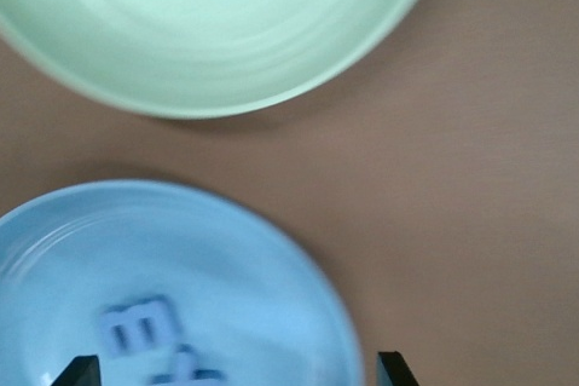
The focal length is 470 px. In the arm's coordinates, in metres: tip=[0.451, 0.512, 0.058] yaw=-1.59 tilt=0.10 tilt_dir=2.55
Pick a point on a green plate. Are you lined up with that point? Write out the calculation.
Green plate: pixel (167, 6)
Spot straight below the gripper: (253, 292)
Gap right in the picture: about -0.034 m
Gap up in the picture: about 0.128 m
Picture right, in the arm's axes = (cos(yaw), sin(yaw)) = (cos(-1.59), sin(-1.59)) = (-0.019, -1.000)
Picture up, in the arm's axes = (-sin(yaw), cos(yaw)) = (1.000, -0.019)
Move = gap right * picture right + gap up * picture up = -0.034 * (-0.019, -1.000) + 0.128 * (1.000, -0.019) = (0.129, 0.032) m
Goal = tip + move = (0.451, 0.512) + (0.129, 0.032) = (0.580, 0.544) m
Distance to move = sqrt(0.129^2 + 0.032^2) = 0.133 m
Lined up (within 0.02 m)? 0.133 >= 0.02, so no
